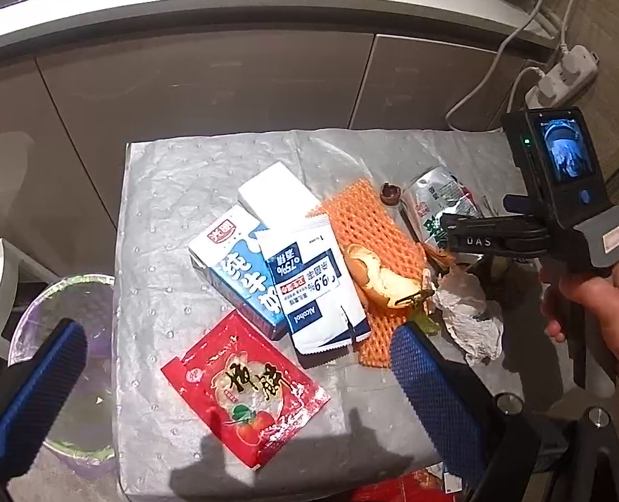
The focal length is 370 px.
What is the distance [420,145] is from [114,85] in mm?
419

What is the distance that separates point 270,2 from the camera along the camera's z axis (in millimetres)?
356

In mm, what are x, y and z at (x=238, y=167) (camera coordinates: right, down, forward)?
(-79, -95, 412)

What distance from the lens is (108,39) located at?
13.65 inches

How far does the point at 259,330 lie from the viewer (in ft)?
1.095

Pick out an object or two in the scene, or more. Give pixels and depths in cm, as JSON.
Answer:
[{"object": "grey-covered tabletop", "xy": [184, 169], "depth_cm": 40.0}, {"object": "red sachet", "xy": [247, 392], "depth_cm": 30.3}]

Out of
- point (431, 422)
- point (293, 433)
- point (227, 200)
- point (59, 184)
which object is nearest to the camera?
point (431, 422)

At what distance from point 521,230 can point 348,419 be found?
20.9 centimetres

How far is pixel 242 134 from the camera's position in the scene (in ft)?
1.428

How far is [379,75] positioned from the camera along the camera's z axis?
0.494 metres

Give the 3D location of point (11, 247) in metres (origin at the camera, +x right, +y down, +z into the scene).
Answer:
(-0.644, 0.005, 0.626)

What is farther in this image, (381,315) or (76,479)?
(76,479)

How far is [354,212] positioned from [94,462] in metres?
0.426

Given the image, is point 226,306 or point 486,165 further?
point 486,165

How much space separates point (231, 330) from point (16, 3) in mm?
520

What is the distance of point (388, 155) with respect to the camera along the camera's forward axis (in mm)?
455

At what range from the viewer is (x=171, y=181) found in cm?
38.9

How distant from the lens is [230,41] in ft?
1.310
